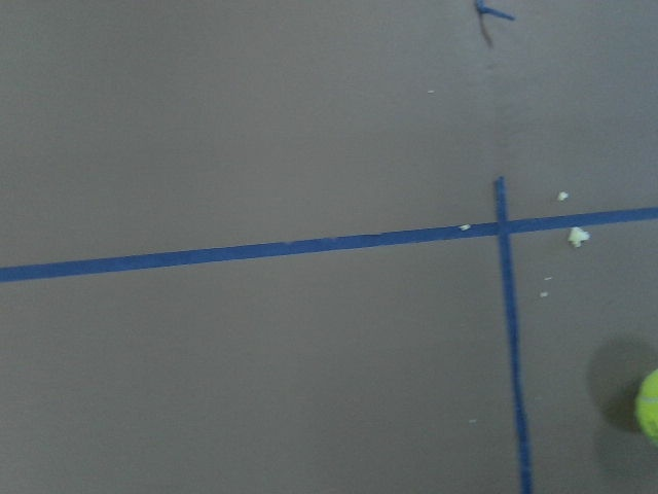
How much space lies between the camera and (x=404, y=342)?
1.160 ft

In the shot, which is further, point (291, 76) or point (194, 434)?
point (291, 76)

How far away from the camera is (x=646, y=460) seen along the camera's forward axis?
0.374 meters

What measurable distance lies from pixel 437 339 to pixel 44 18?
1.194ft

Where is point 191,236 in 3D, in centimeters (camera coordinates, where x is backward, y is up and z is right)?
(-33.8, 1.0, -9.7)

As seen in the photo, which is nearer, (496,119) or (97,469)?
(97,469)

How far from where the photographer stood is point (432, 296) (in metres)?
0.359

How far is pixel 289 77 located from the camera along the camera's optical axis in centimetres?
35.7

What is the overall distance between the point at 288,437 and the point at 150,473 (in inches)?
3.73

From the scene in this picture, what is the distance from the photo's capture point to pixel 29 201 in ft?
1.064

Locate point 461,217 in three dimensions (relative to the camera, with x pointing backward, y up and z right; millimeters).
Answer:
(-368, 25, 101)

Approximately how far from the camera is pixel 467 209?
36.9cm

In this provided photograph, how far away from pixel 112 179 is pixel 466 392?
298 mm

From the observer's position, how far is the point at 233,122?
0.349 metres

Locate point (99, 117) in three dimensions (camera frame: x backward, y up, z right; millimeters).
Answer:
(-335, 93, -162)

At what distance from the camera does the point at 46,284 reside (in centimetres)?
32.2

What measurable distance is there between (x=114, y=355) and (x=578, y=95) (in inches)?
16.05

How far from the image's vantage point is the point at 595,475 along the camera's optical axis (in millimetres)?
366

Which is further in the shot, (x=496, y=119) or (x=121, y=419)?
(x=496, y=119)

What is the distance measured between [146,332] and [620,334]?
0.361 meters

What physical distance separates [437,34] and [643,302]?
27.0 centimetres
